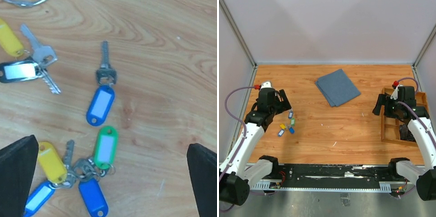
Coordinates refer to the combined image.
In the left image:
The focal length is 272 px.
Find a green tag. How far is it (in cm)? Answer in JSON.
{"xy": [105, 147], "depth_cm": 30.9}
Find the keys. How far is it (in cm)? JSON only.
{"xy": [52, 161], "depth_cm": 29.6}
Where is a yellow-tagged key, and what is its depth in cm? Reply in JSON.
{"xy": [5, 36], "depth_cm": 28.7}
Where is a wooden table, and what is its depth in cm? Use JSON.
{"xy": [198, 83], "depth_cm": 34.1}
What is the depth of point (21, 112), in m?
0.298
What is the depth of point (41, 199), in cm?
29.2
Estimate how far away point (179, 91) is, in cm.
33.6
